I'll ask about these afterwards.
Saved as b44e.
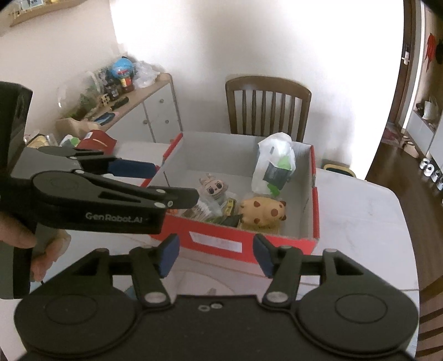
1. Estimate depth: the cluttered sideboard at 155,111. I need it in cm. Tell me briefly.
That's 100.6 centimetres.
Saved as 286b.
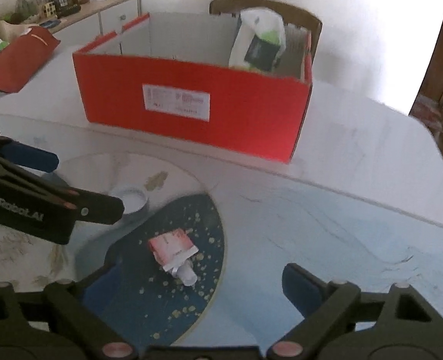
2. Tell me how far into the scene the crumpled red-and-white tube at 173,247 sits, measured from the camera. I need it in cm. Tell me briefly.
It's 21.5 centimetres away.
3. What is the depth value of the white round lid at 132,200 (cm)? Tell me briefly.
27.3 centimetres or so.
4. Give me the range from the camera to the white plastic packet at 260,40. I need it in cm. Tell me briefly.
It's 36.3 centimetres away.
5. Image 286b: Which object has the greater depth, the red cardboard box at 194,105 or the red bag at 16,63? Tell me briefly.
The red bag is the farther one.
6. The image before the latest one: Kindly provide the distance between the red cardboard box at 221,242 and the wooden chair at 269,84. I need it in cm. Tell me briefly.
Best guess: 92.2 centimetres.
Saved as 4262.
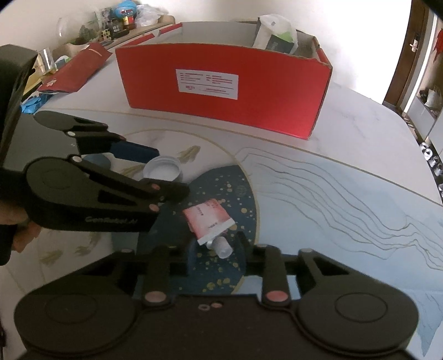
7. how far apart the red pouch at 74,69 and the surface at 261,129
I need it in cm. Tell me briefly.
Just about 53.8 centimetres.
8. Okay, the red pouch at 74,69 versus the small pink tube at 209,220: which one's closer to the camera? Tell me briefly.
The closer one is the small pink tube.
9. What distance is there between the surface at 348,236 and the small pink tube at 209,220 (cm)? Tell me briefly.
Around 13.9 centimetres, point to point.
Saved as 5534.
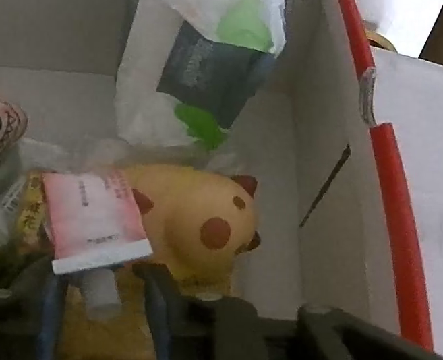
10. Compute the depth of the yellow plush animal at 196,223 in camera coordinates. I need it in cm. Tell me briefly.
The yellow plush animal at 196,223 sits about 18.4 centimetres away.
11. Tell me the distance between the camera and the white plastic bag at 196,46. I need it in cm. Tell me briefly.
21.0 centimetres or so.
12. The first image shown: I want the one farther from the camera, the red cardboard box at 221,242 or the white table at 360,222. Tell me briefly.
The white table is the more distant one.
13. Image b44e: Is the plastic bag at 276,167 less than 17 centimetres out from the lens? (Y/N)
N
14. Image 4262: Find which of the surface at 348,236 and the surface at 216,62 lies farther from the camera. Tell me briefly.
I think the surface at 216,62.
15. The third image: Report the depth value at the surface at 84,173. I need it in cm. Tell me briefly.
Looks like 11.1 centimetres.
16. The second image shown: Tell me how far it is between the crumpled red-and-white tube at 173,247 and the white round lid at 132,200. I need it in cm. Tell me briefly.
Looks like 8.3 centimetres.
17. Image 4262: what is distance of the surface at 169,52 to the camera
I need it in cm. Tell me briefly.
Around 20.1 centimetres.
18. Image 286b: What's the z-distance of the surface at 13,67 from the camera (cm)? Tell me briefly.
It's about 46.6 centimetres away.
